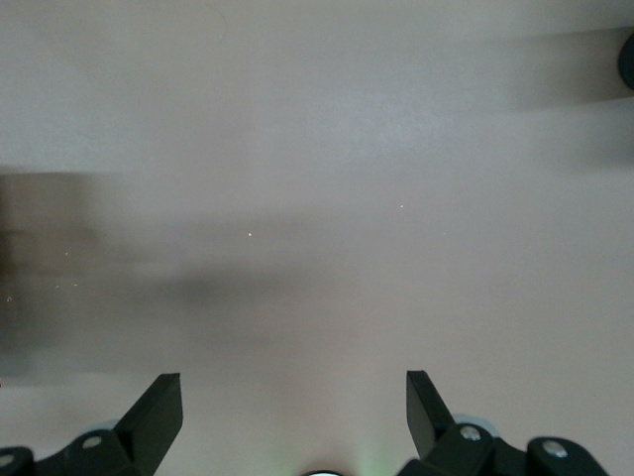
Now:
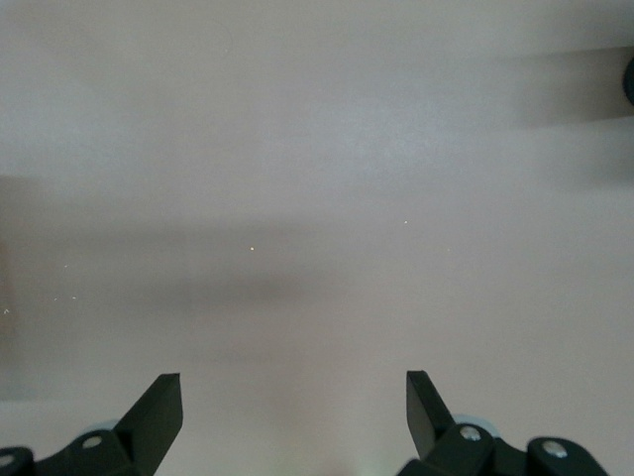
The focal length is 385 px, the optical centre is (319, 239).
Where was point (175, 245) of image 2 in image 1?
[174, 232]
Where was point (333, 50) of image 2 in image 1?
[327, 34]
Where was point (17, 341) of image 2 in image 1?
[21, 328]
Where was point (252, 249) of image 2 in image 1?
[249, 235]
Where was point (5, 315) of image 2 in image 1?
[8, 303]
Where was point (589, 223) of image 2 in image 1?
[583, 206]
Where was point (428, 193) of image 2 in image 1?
[423, 178]
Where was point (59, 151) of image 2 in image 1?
[57, 139]
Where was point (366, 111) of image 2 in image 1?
[360, 96]
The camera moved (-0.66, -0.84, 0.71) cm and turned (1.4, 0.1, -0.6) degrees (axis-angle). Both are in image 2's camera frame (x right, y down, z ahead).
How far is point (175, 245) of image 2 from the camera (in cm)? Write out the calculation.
Match in image 1: (174, 232)
Lens distortion: small
Without the rotation = (174, 232) rotated by (-1.4, -0.1, 0.6) degrees = (173, 240)
Shift in y = 240 - 245 = -5 px, too small to triangulate
Depth ~ 61.8 cm
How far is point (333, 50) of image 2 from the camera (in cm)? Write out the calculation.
Match in image 1: (327, 34)
Lens distortion: small
Without the rotation = (327, 34) rotated by (-1.4, -0.1, 0.6) degrees = (328, 46)
Shift in x = 328 - 333 = -5 px, too small to triangulate
Depth ~ 55.8 cm
